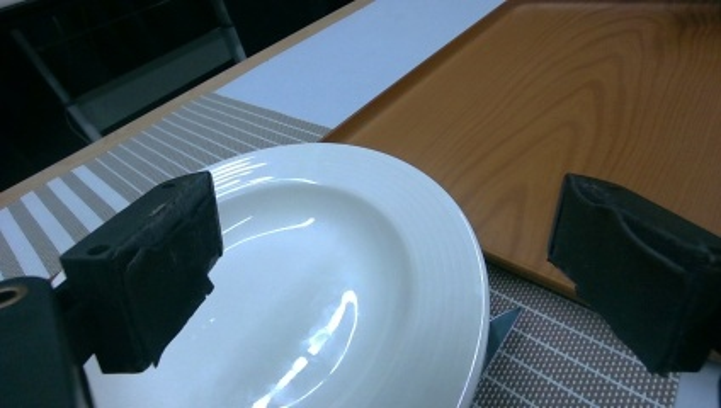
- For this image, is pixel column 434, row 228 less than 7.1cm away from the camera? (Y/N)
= N.
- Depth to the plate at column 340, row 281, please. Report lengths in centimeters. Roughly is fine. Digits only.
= 19
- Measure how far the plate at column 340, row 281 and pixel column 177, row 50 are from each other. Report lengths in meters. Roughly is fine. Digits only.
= 1.91
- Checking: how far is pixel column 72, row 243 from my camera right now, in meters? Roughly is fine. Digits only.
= 0.27
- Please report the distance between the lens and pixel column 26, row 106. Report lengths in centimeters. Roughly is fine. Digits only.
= 132
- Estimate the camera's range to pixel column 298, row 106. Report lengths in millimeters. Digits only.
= 360
